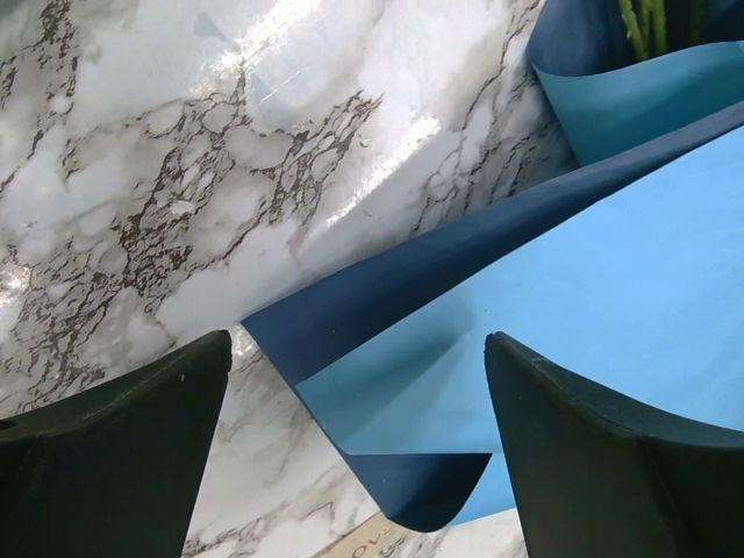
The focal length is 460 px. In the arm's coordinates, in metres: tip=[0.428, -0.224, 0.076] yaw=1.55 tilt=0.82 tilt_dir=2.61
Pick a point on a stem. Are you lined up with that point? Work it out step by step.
Stem: pixel (634, 23)
Spot straight below the gripper: (312, 314)
Gap right in the picture ≈ 0.175 m
Gap up in the picture ≈ 0.135 m
Picture right, in the arm's axes = (cos(yaw), sin(yaw)) = (cos(1.55), sin(1.55)) = (0.021, 1.000)
Picture up, in the arm's axes = (-sin(yaw), cos(yaw)) = (-1.000, 0.021)
Move = gap right × picture right + gap up × picture up = 0.175 × (0.021, 1.000) + 0.135 × (-1.000, 0.021) = (-0.131, 0.178) m
Target = tip + move = (0.428, -0.224) + (-0.131, 0.178) = (0.297, -0.046) m
Distance to move = √((-0.131)² + 0.178²) = 0.221 m
Lined up (within 0.02 m)? 0.221 ≥ 0.02, so no
